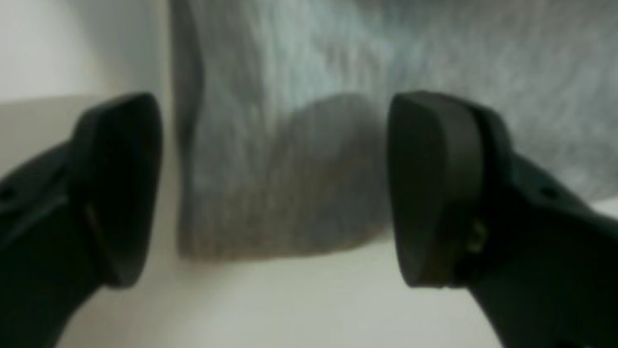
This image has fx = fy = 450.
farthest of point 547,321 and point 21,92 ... point 21,92
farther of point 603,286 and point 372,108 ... point 372,108
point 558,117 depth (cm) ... 12.9
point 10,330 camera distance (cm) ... 6.8
